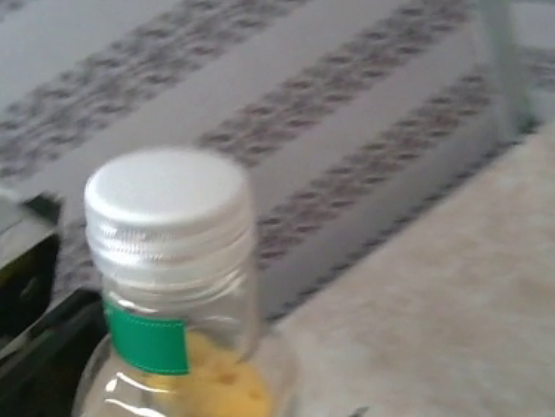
Measured from the camera, the closer of point (373, 11) and point (167, 365) is point (167, 365).
A straight line from point (182, 142) to point (373, 11) would be 0.286 m long.
In camera coordinates, point (182, 142) has a depth of 0.690 m.
